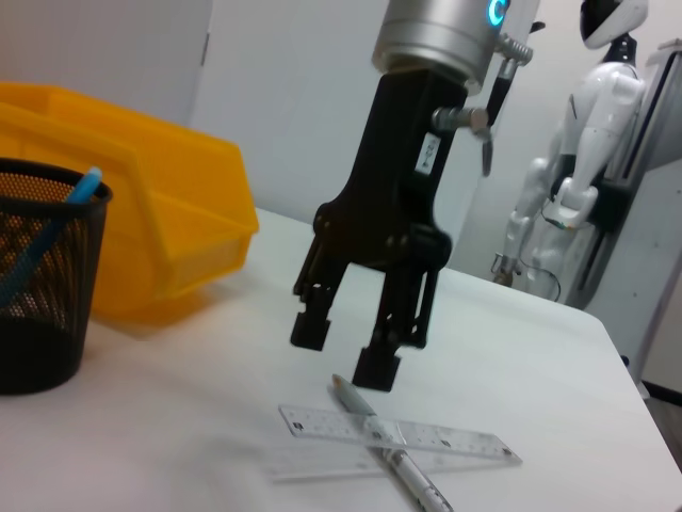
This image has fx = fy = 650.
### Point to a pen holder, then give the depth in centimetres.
(43, 289), 32.8 cm

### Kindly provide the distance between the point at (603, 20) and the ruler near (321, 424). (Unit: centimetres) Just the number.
186.2

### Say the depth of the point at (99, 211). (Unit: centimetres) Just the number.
33.3

